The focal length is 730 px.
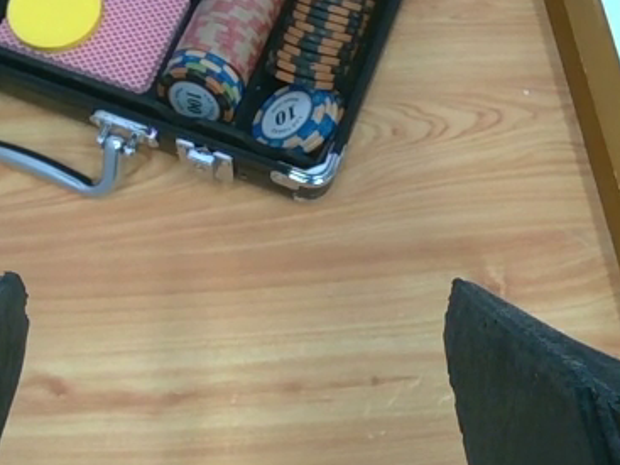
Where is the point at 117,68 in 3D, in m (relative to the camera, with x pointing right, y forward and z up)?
(-0.100, 0.367, 0.085)

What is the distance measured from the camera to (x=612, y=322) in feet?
1.180

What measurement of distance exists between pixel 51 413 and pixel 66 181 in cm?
11.3

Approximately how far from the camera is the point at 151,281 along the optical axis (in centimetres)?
35.4

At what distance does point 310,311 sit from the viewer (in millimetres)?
354

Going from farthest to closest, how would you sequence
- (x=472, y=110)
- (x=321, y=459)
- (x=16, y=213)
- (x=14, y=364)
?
1. (x=472, y=110)
2. (x=16, y=213)
3. (x=321, y=459)
4. (x=14, y=364)

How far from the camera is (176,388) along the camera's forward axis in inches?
13.33

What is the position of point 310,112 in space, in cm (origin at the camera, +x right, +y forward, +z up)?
(-0.1, 35.0, 5.7)

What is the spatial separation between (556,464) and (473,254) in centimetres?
26.9

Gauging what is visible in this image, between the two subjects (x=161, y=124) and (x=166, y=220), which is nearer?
(x=161, y=124)

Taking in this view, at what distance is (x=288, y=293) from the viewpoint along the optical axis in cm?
35.6

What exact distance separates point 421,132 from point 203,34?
0.124 m

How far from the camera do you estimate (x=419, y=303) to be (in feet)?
1.174

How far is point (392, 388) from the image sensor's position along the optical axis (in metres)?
0.344

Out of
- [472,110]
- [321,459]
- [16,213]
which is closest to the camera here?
[321,459]

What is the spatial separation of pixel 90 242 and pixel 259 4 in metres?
0.146

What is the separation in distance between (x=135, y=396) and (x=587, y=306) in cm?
21.7

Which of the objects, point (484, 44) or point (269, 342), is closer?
point (269, 342)

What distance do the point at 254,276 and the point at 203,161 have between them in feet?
0.205

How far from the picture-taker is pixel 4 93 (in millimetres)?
373

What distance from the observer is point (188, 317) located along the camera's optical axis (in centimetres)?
35.0

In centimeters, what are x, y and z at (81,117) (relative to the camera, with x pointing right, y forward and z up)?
(-11.7, 36.2, 5.9)

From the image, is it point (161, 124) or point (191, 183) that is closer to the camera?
point (161, 124)
